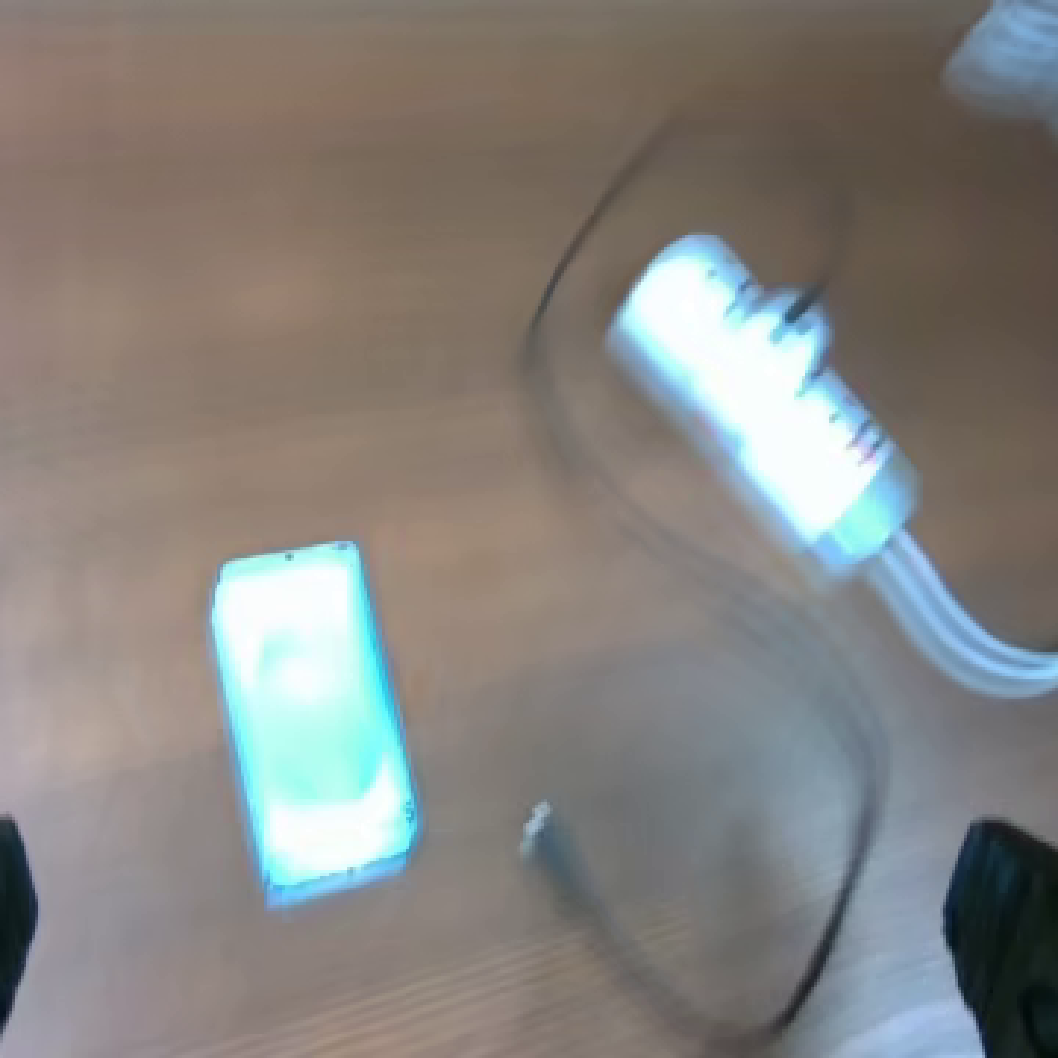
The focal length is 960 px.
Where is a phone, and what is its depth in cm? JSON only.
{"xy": [312, 718], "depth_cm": 44.4}
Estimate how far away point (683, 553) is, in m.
0.53
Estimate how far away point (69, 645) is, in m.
0.43
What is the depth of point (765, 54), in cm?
64.9
